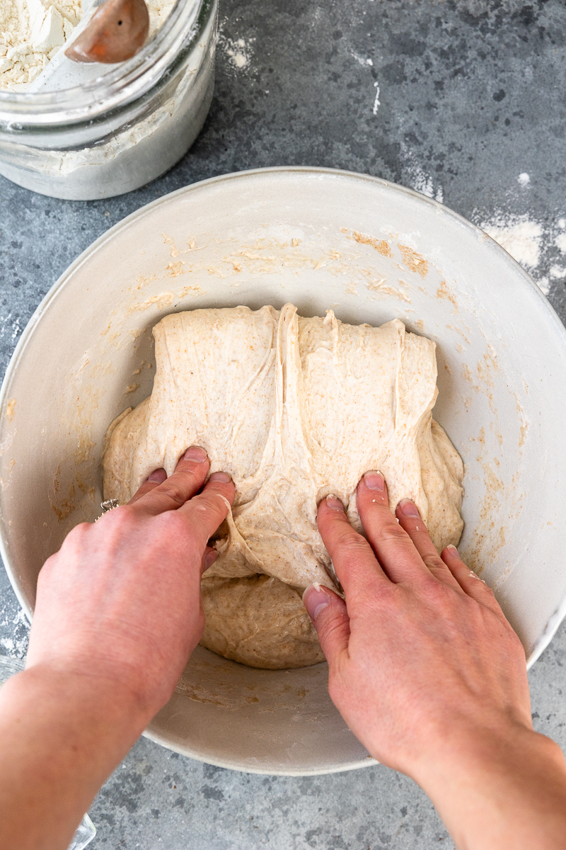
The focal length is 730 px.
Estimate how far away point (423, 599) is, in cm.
44.0
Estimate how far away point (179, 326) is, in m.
0.505
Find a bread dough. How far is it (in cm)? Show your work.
Pixel: (289, 432)
Edges: (119, 416), (455, 450)
Apparent size = sqrt((455 - 119)^2 + (450 - 416)^2) = 338 px
Actual size ≈ 23.5 cm
Distance from the camera = focal length * actual size / apparent size = 730 * 23.5 / 338 = 50.8 cm
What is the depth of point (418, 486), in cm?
51.4
